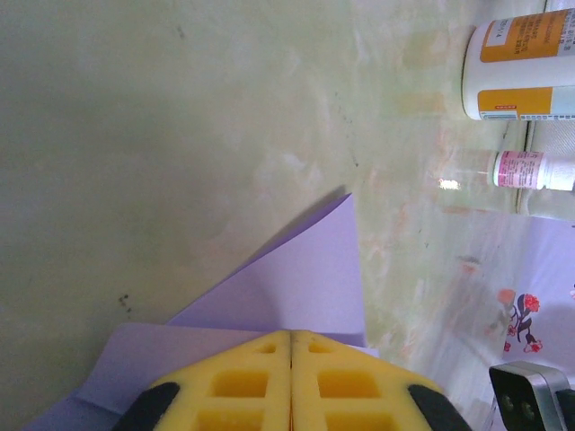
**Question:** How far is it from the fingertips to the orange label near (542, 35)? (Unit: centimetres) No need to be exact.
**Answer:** 17 centimetres

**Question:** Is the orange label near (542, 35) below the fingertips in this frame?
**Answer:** no

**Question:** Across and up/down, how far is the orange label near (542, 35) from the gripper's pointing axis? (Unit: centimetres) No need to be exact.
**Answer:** 11 centimetres to the right, then 7 centimetres up

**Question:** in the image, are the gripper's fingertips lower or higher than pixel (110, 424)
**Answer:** higher

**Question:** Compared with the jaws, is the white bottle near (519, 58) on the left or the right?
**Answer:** right

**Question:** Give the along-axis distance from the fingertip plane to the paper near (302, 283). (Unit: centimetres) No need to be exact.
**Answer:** 1 centimetre

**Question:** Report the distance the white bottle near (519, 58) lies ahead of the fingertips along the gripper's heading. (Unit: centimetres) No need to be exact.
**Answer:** 11 centimetres

